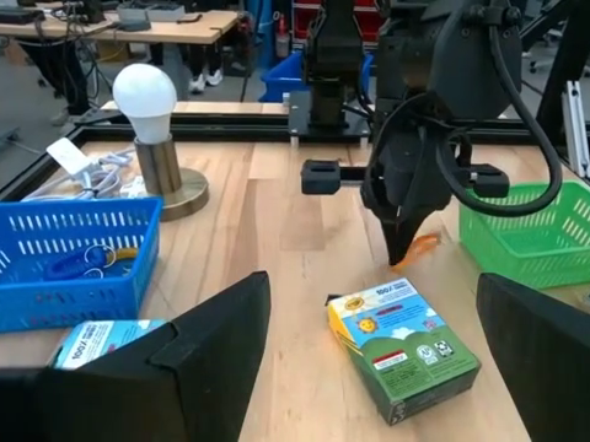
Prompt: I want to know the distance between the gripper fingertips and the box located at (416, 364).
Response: 18.0 centimeters

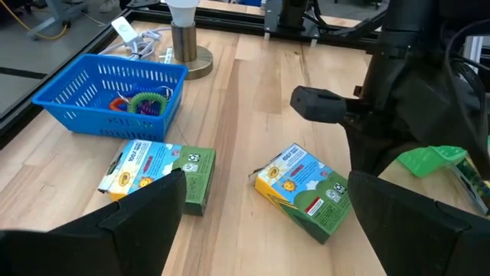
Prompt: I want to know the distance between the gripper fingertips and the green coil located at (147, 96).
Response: 25.0 centimeters

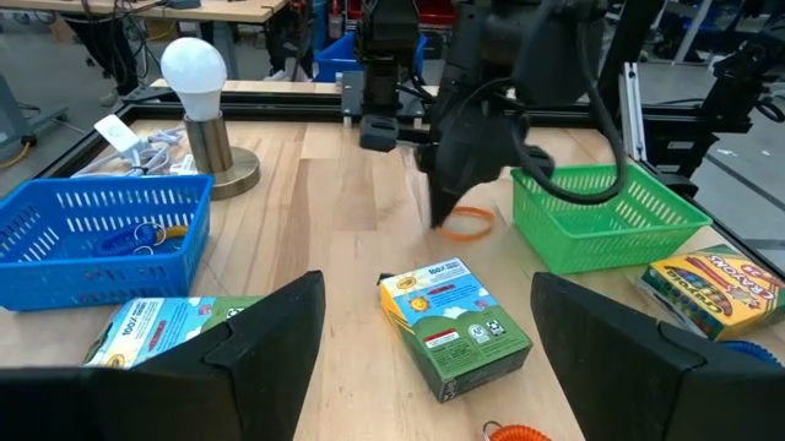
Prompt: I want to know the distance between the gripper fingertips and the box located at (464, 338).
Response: 17.4 centimeters

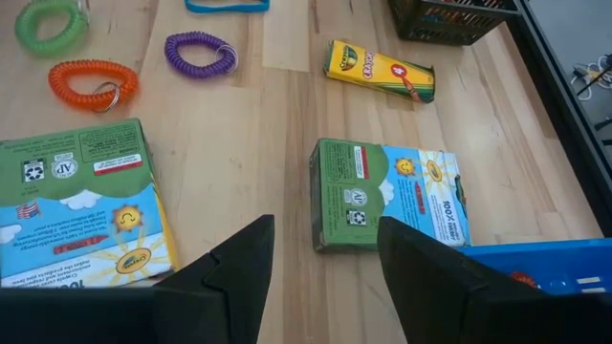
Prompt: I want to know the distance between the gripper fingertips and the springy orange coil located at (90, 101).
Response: 19.8 centimeters

